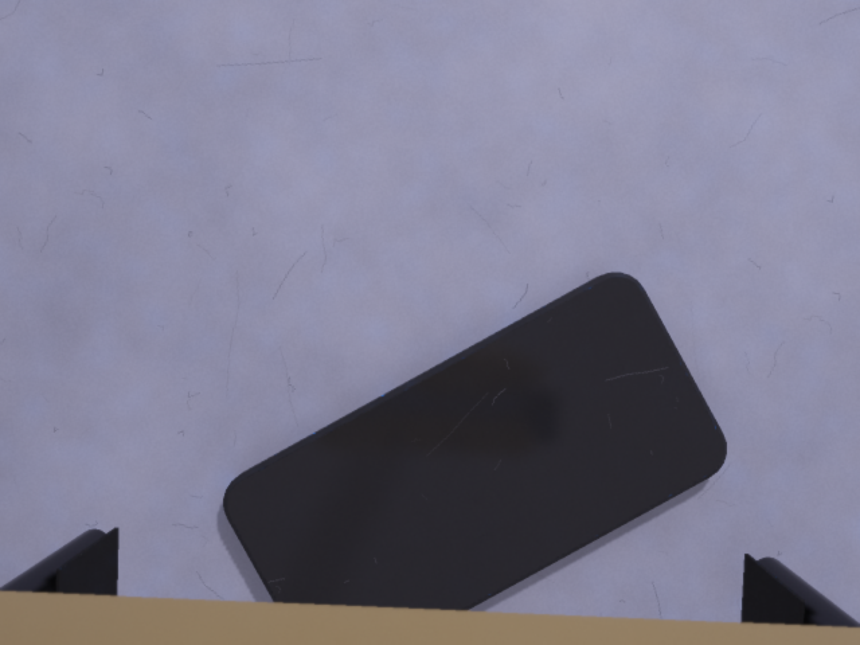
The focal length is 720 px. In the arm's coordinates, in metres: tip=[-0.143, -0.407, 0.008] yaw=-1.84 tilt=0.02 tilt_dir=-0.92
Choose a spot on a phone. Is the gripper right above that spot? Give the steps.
Phone: pixel (484, 462)
Going straight down, the gripper lands at: (428, 467)
Gap right in the image ≈ 0.018 m
Gap up in the image ≈ 0.002 m
Image right, in the arm's axes = (cos(yaw), sin(yaw)) = (cos(-1.84), sin(-1.84)) = (-0.266, -0.964)
Image up, in the arm's axes = (-sin(yaw), cos(yaw)) = (0.964, -0.266)
Move = gap right · image right + gap up · image up = 0.018 · (-0.266, -0.964) + 0.002 · (0.964, -0.266) = (-0.003, -0.018) m
Goal = tip + move = (-0.143, -0.407) + (-0.003, -0.018) = (-0.146, -0.425) m
Length of the move = √((-0.003)² + (-0.018)²) = 0.018 m
Lined up (within 0.02 m)? 0.018 < 0.02, so yes
